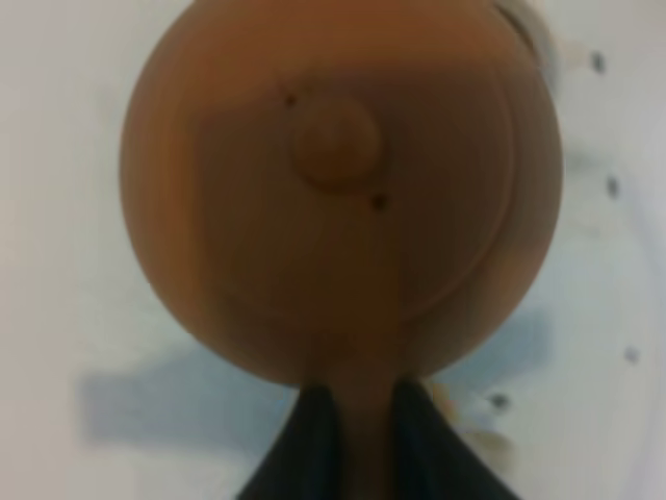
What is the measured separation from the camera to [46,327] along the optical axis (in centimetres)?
20.2

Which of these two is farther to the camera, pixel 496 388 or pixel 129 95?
pixel 496 388

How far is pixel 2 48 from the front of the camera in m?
0.191

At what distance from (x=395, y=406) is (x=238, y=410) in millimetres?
136

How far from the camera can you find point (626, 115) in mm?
296

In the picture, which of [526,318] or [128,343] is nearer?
[128,343]

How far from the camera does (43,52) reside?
19.6 cm

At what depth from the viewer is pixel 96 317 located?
0.207 metres

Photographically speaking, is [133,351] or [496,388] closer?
[133,351]

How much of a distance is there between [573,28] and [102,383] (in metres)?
0.239

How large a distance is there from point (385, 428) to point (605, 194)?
22.7 centimetres

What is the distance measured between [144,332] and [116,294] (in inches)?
0.63

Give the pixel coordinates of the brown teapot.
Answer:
[334, 198]

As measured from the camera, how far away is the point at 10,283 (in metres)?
0.197

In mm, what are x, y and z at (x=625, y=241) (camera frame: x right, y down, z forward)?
(137, -5, 302)

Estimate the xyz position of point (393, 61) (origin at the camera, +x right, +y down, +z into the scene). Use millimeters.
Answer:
(13, -42, 143)

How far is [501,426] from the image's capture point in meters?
0.279

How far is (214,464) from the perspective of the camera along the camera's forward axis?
0.744 feet
